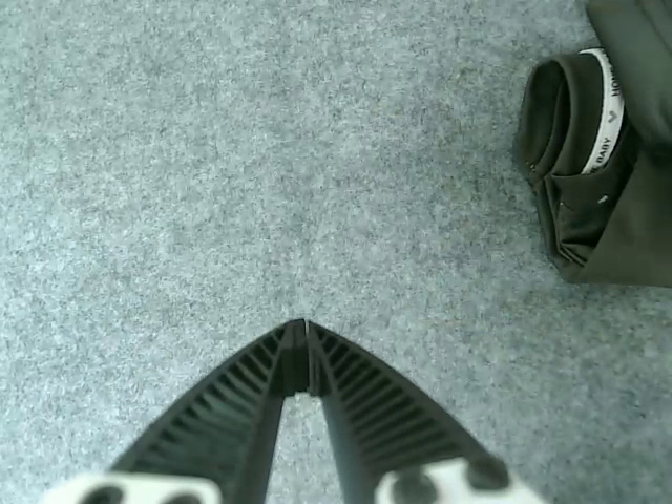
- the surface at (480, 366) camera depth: 25 cm
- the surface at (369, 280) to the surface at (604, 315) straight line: 12 cm
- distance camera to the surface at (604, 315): 24 cm
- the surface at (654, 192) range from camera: 21 cm
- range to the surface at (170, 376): 27 cm
